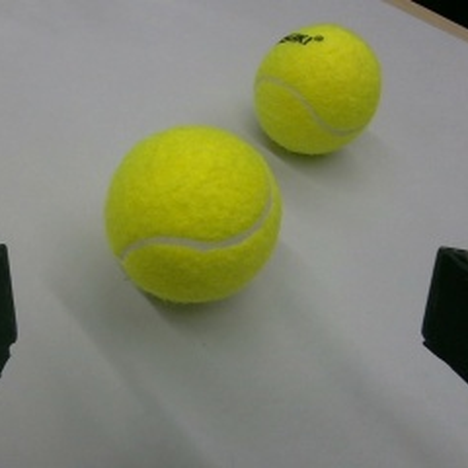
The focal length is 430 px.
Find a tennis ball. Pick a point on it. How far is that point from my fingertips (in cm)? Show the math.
Where the fingertips would meet: at (216, 258), depth ≈ 11.2 cm
Tennis ball: at (194, 201), depth ≈ 13.2 cm
Forward = object depth − fingertip depth = 13.2 − 11.2 = 2.0 cm
Right of the fingertips ≈ -0.5 cm
Down from the fingertips ≈ -1.6 cm
Distance = √(forward² + right² + down²) = √(2.0² + (-0.5)² + (-1.6)²) = 2.6 cm
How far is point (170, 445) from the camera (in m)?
0.14
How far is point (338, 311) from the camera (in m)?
0.18
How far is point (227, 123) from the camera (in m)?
0.25
